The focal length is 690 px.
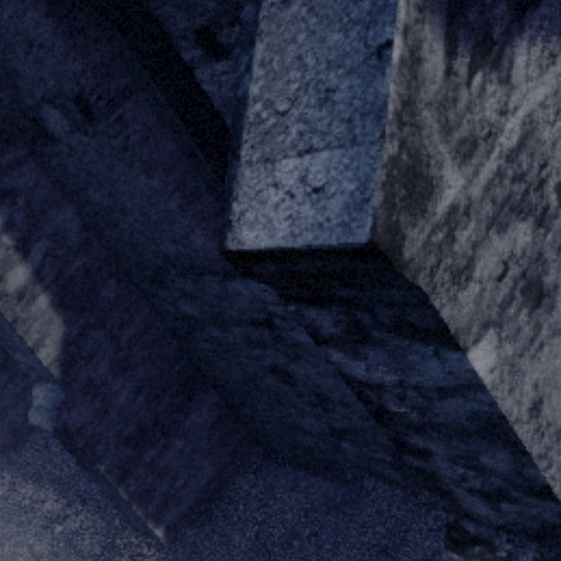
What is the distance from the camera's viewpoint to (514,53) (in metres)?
2.46

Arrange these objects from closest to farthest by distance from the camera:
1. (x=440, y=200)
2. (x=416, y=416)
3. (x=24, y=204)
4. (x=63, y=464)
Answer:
(x=440, y=200) → (x=416, y=416) → (x=24, y=204) → (x=63, y=464)

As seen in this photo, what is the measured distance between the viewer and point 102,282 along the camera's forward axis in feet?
20.2

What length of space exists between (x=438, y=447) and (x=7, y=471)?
8291mm

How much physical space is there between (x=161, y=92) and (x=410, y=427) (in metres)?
2.91

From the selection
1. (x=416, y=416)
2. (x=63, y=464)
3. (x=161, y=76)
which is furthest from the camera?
(x=63, y=464)

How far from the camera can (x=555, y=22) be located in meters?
2.63

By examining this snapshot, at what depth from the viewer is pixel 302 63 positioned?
2311mm

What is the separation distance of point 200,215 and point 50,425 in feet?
7.81

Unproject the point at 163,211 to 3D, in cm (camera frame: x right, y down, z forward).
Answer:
(-90, -51, 508)

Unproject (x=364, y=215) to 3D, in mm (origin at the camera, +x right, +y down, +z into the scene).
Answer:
(208, -179, 2040)

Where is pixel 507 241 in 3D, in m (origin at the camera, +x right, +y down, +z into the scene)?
(0.69, -0.12, 2.46)

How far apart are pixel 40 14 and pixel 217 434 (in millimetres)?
4434

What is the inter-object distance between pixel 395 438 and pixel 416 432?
6.5 inches

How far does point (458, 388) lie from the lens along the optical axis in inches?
97.4

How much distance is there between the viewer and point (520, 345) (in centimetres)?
251

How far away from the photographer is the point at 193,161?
507 centimetres

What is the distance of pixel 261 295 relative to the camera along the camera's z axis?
517cm

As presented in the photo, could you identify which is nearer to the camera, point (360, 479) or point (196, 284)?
point (196, 284)

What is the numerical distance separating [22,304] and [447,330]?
4.28m

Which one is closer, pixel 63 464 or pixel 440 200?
pixel 440 200

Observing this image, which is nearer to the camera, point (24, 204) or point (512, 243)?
point (512, 243)

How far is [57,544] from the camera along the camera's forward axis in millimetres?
7792
